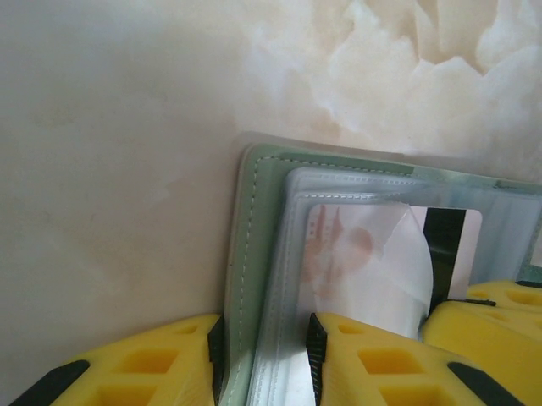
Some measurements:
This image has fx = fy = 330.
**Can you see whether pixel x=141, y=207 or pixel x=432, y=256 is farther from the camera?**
Pixel x=432, y=256, it's more distant.

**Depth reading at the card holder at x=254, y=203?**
83 mm or so.

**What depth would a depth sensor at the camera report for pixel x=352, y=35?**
84 mm.

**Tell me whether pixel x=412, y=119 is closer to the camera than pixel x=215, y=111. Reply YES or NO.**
NO

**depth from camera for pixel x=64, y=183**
Looks like 64 mm.

